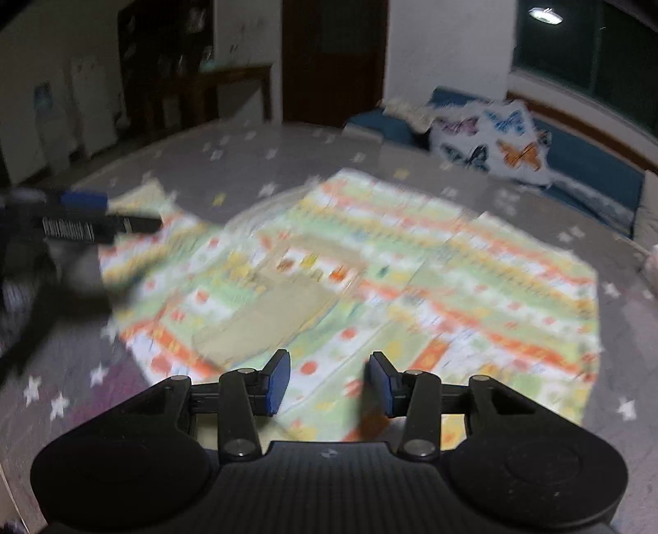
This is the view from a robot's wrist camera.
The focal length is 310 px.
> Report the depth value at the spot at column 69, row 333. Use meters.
Somewhere near 0.182 m.
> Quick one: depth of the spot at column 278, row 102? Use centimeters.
I'd estimate 216.7 cm.
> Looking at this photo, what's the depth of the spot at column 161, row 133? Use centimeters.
About 313.5 cm.
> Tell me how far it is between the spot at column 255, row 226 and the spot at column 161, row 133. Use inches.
Just about 156.6 in.
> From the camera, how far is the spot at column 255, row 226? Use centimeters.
Close to 29.3 cm.
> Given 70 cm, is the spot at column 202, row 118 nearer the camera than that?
No.
